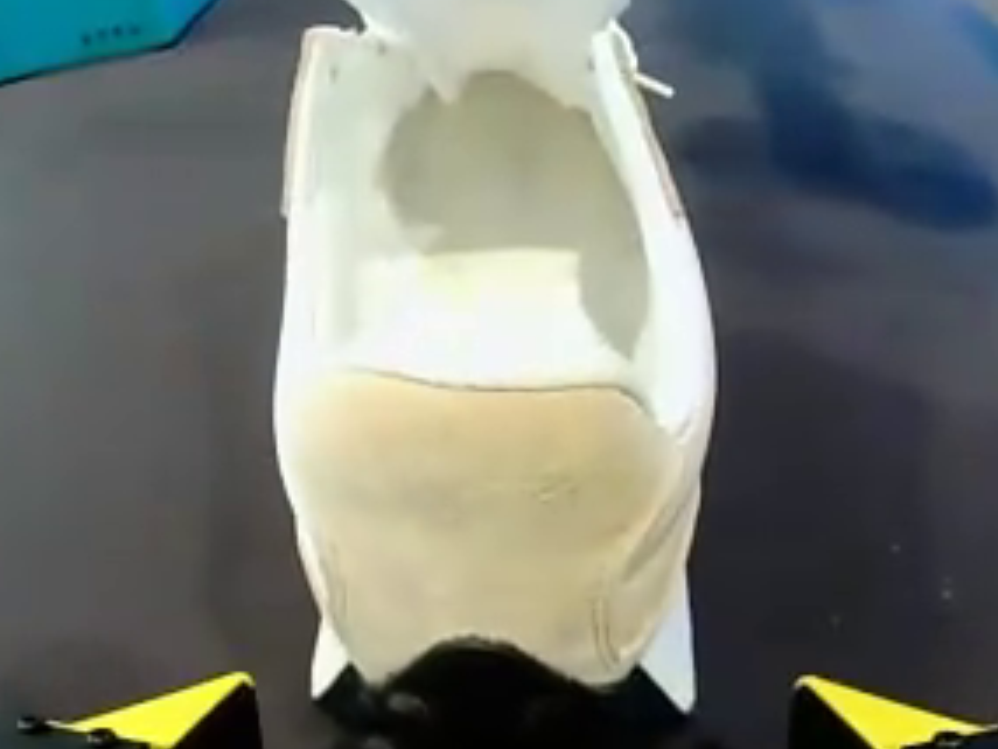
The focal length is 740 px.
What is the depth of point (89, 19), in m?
0.380
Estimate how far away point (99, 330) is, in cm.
25.1
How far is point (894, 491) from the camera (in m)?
0.211
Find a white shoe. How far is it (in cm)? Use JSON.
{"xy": [491, 400], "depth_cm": 8.1}
